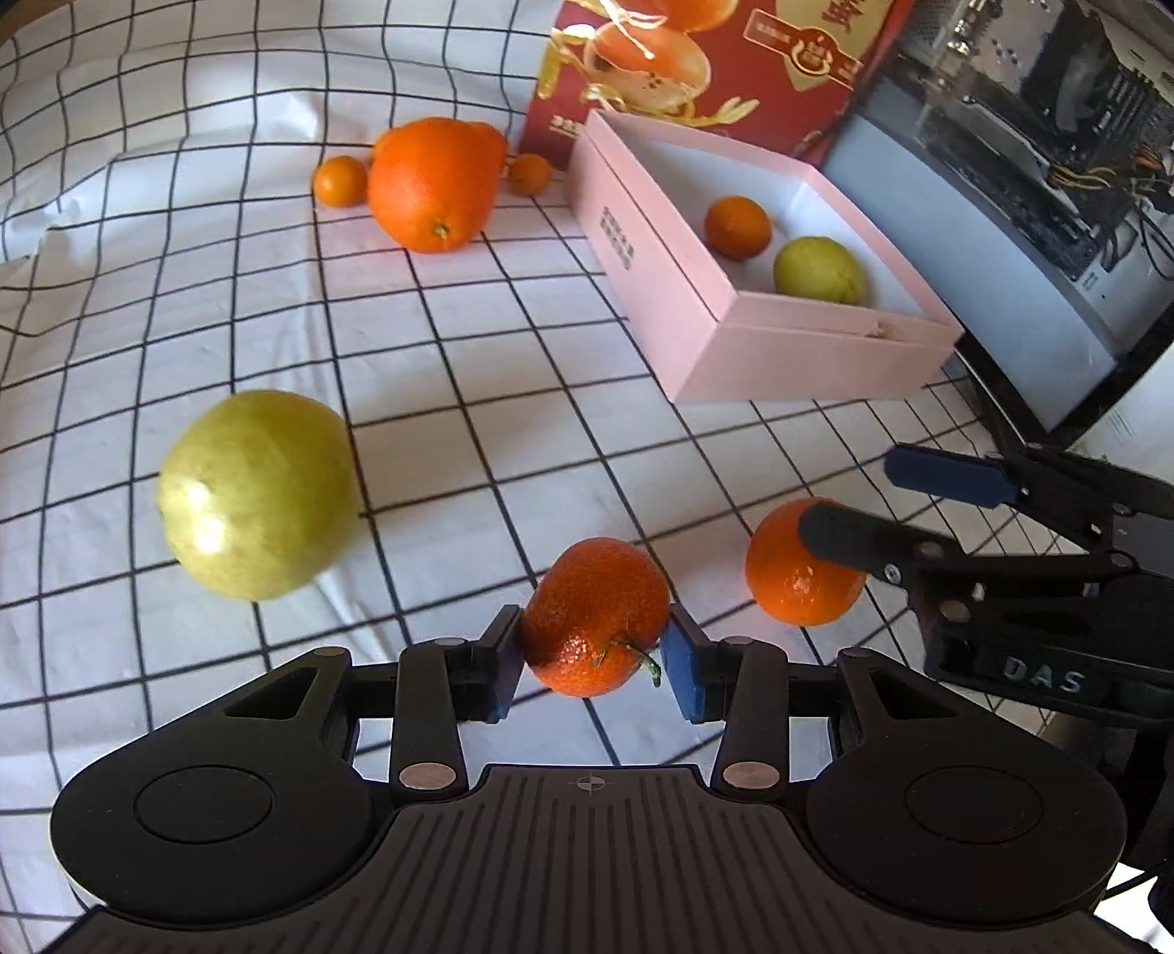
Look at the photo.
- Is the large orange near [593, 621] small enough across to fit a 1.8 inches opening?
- yes
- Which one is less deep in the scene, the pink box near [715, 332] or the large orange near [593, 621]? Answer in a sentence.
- The large orange is the nearer one.
